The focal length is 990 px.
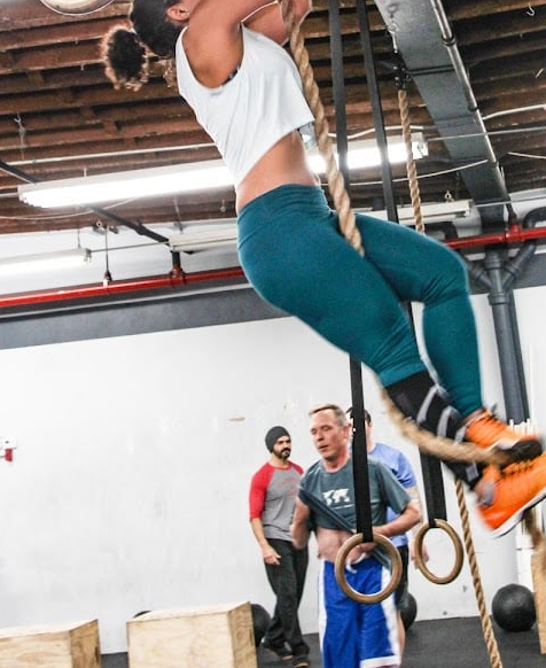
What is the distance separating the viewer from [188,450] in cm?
902

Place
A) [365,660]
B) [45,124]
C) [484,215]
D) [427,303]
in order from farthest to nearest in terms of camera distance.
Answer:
[484,215]
[45,124]
[365,660]
[427,303]

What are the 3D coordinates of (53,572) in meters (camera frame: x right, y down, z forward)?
(-1.94, 2.10, 9.08)

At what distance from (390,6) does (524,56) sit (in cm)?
145

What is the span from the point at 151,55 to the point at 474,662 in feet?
17.4

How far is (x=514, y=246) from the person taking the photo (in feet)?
27.9

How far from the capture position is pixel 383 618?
4082 mm

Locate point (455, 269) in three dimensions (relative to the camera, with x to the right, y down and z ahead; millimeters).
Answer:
(386, -136, 2062)

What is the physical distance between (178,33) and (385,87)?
3.89 m

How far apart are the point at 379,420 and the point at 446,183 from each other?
2215 mm

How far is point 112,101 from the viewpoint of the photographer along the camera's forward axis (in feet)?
19.1

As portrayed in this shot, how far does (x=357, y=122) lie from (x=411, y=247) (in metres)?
4.63

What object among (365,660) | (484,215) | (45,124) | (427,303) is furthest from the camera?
(484,215)

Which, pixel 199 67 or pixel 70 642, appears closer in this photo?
pixel 199 67

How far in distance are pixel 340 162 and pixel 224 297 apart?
691 centimetres

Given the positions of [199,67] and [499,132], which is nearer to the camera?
[199,67]

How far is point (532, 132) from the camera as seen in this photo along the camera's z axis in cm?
682

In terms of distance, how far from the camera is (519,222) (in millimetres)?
8559

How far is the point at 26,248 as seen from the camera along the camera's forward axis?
379 inches

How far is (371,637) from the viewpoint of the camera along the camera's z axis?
13.3ft

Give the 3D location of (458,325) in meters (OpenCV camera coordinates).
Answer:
(0.38, -0.02, 2.03)

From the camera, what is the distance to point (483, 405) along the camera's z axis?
2046 mm

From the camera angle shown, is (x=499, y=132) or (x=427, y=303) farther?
(x=499, y=132)
